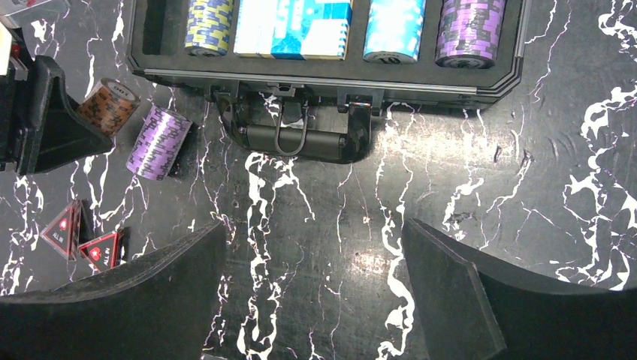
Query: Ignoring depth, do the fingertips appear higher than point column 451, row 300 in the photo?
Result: Yes.
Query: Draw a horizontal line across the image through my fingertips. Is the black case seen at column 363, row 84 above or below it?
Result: Above.
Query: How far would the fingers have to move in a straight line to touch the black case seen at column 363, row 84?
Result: 0.136 meters.
